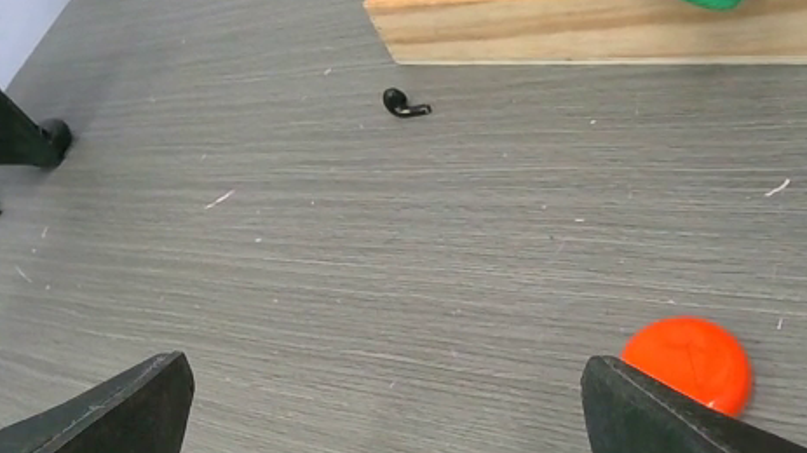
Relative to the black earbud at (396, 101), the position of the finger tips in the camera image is lower.
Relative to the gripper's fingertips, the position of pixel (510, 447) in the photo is lower.
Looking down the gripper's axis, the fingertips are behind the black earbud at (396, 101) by 286 millimetres.
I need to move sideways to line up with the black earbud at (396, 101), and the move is 4 millimetres to the right.
